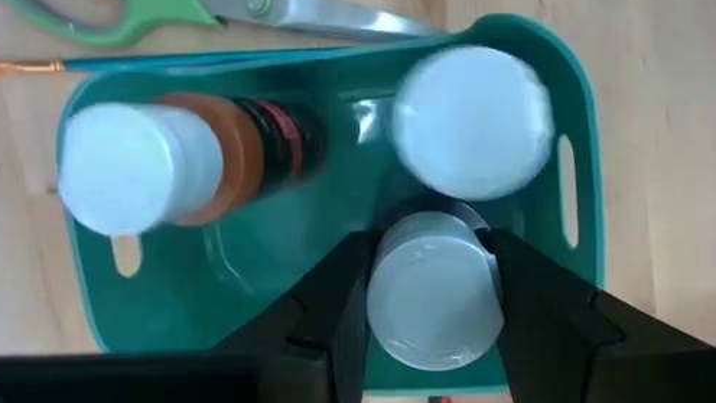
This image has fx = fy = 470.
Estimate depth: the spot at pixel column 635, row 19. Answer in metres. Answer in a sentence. The depth of the spot at pixel column 635, row 19 is 0.158 metres.
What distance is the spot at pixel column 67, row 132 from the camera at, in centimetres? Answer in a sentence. Along the camera's viewing axis, the spot at pixel column 67, row 132 is 9.8 centimetres out.
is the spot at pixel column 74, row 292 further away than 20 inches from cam nope
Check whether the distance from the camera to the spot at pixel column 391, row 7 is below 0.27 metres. yep
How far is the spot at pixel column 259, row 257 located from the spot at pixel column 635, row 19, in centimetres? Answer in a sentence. The distance from the spot at pixel column 259, row 257 to the spot at pixel column 635, row 19 is 17.3 centimetres.
